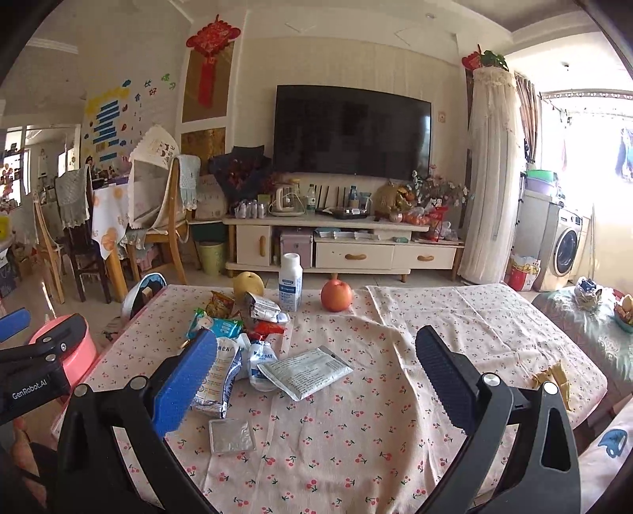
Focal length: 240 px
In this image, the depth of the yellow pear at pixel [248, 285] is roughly 58.1cm.
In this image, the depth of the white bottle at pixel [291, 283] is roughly 56.2cm.
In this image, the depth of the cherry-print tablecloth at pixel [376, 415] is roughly 31.1cm.
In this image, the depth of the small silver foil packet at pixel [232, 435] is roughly 25.4cm.
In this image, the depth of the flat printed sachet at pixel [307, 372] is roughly 36.1cm.
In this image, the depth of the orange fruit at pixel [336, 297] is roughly 57.7cm.
